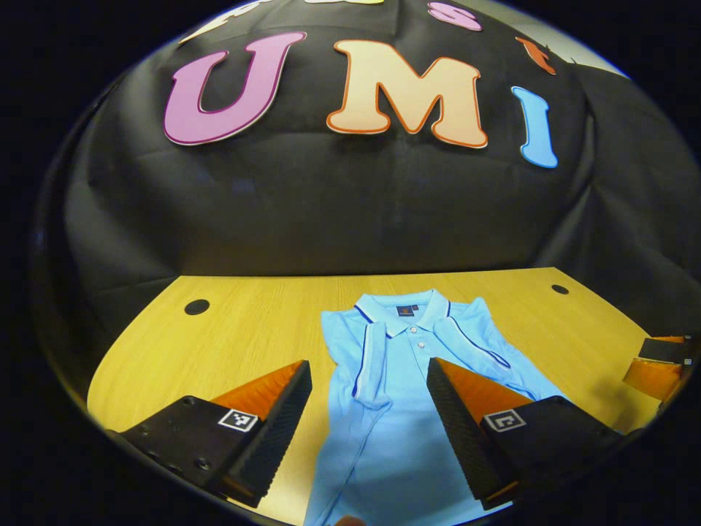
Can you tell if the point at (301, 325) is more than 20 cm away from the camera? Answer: Yes.
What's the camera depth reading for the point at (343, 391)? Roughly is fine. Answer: 21 cm.
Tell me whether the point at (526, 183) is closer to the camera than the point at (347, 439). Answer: No.
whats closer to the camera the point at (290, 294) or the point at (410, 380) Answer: The point at (410, 380).
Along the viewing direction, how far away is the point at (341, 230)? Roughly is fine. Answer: 43 cm.
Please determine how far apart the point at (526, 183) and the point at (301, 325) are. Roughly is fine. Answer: 57 cm.
